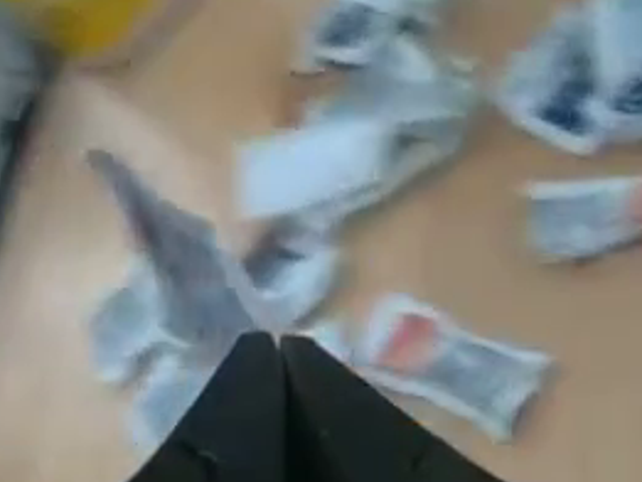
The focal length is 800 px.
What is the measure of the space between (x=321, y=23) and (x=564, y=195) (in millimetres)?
147

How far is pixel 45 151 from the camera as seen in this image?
1.537 feet

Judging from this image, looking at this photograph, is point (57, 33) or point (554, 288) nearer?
point (554, 288)

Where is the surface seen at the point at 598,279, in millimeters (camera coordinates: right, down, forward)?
(79, 11, 244)

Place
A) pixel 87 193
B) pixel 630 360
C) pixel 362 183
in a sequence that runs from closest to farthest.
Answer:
pixel 630 360 → pixel 362 183 → pixel 87 193

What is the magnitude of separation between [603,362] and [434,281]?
62mm

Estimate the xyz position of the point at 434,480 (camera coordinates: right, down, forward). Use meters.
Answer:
(0.009, 0.020, 0.068)

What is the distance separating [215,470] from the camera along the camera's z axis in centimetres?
6.7

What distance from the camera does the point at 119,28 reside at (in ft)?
1.429

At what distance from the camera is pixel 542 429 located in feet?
0.757

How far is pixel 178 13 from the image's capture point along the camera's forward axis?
448 millimetres

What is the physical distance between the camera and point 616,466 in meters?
0.217

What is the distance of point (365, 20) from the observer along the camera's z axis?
33.6 centimetres

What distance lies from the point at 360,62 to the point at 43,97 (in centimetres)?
26.7

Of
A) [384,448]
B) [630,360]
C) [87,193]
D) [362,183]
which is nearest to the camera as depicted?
[384,448]

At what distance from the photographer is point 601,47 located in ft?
0.869

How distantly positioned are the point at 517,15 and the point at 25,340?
26.9cm

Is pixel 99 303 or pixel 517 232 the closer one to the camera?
pixel 517 232

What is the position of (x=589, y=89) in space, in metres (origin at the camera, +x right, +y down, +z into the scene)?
(0.082, -0.047, 0.265)

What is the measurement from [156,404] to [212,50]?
19.4cm

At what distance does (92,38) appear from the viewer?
435 millimetres

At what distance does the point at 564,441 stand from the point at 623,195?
7.3cm
